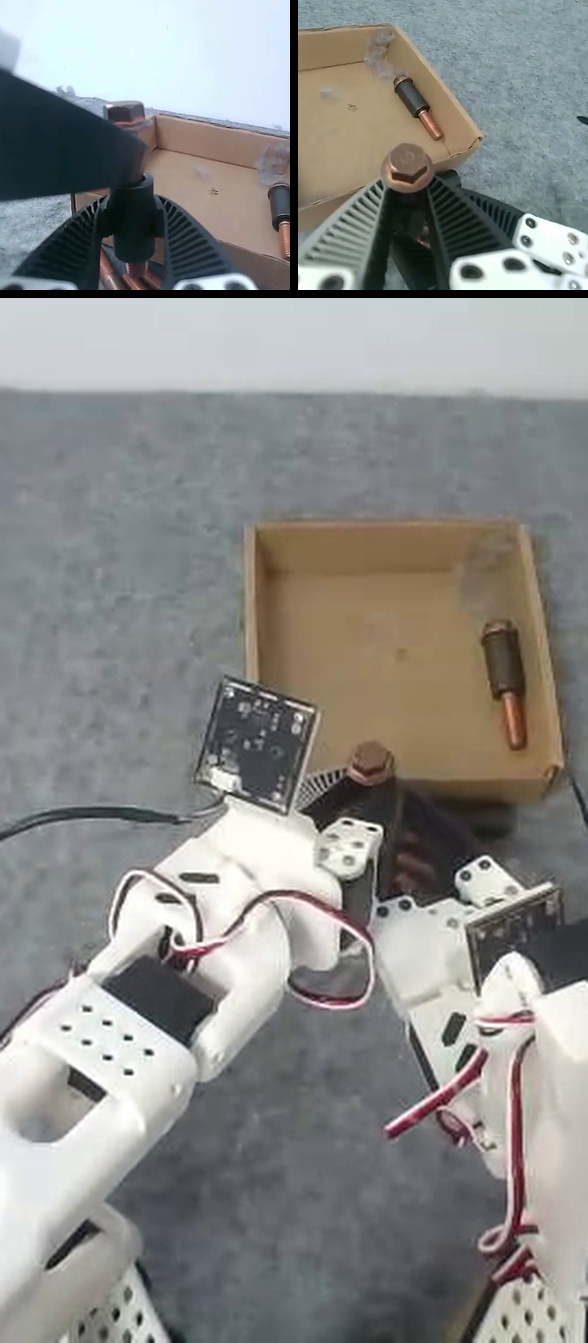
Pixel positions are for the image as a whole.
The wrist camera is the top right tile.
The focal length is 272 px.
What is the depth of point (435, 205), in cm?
10.3
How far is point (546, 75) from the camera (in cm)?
40.8
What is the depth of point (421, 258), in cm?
12.3
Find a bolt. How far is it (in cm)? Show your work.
Pixel: (409, 166)
Edge pixels: (388, 186), (426, 153)
Size in the image = sqrt((426 - 388)**2 + (186 - 153)**2) = 50 px
Physical size ~ 2.1 cm
Depth = focal length * physical size / size in the image = 272 * 2.1 / 50 = 11.4 cm
